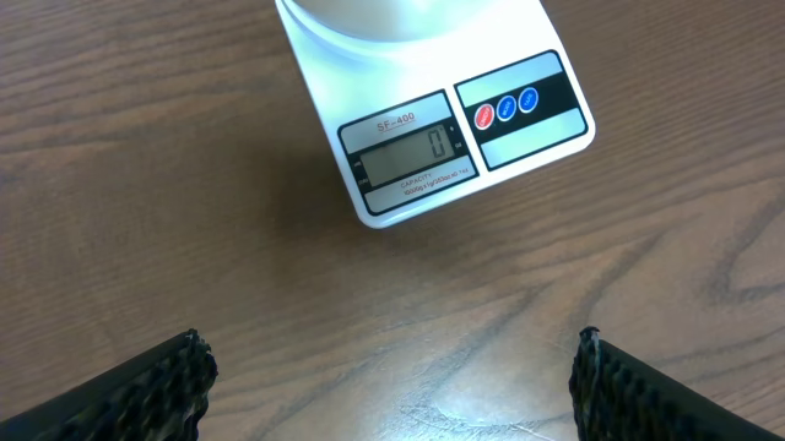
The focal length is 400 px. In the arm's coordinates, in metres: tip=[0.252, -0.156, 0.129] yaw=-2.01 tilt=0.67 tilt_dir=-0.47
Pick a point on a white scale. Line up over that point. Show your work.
White scale: pixel (454, 109)
Where the gripper would land: (387, 329)
Gap right in the picture ≈ 0.037 m
Gap up in the picture ≈ 0.126 m
Picture right, in the arm's axes = (cos(yaw), sin(yaw)) = (cos(-2.01), sin(-2.01)) = (-0.425, -0.905)
Picture up, in the arm's axes = (-sin(yaw), cos(yaw)) = (0.905, -0.425)
Move = gap right × picture right + gap up × picture up = 0.037 × (-0.425, -0.905) + 0.126 × (0.905, -0.425) = (0.098, -0.087) m
Goal = tip + move = (0.252, -0.156) + (0.098, -0.087) = (0.350, -0.243) m
Length of the move = √(0.098² + (-0.087)²) = 0.131 m
Lined up to begin with (within 0.02 m)? 0.131 ≥ 0.02, so no
